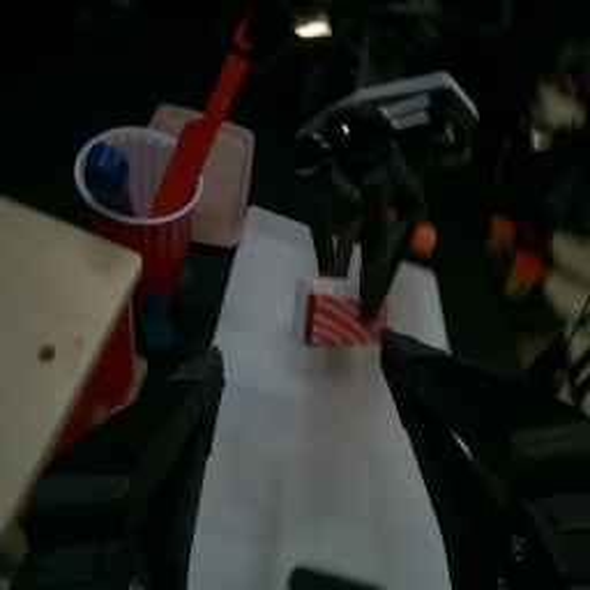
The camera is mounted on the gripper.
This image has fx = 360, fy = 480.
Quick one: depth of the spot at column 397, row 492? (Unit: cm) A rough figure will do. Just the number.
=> 31
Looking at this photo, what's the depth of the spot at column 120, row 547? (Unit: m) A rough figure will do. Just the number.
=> 0.07
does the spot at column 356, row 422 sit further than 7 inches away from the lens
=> yep
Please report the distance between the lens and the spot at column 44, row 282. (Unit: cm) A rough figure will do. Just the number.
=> 22
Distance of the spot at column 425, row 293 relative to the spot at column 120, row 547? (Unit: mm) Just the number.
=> 424
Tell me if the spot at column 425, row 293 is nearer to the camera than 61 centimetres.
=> yep
